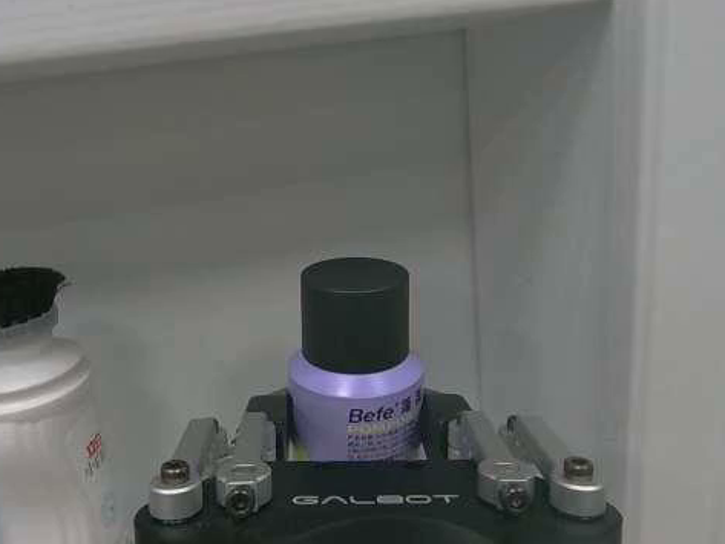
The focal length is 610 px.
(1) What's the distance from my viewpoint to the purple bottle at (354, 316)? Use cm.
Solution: around 20.1 centimetres
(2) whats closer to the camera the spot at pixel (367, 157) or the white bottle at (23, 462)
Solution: the white bottle at (23, 462)
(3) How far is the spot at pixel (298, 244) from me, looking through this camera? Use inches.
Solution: around 9.8 inches
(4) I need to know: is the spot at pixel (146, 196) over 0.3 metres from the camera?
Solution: no
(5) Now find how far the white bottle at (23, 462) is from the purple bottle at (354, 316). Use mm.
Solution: around 110 millimetres
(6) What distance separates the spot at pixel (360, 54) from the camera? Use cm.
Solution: around 23.4 centimetres
